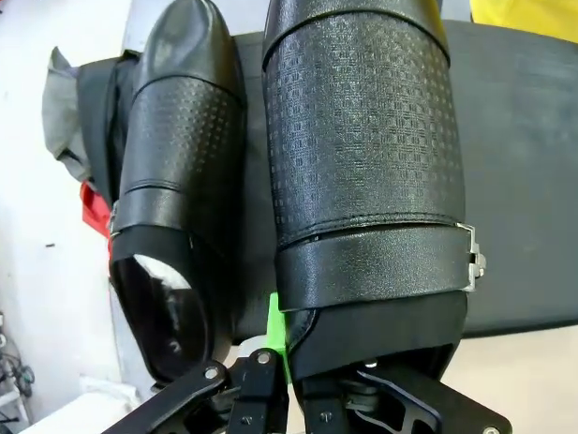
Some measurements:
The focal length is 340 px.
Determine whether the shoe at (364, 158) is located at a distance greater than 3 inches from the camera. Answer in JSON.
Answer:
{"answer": true}
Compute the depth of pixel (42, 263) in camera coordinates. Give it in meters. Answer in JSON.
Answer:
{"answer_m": 1.504}
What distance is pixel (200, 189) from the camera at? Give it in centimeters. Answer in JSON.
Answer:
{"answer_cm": 18.8}
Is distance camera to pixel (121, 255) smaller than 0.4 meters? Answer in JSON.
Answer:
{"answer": true}
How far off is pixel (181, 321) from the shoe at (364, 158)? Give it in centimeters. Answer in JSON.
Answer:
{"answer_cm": 20.2}
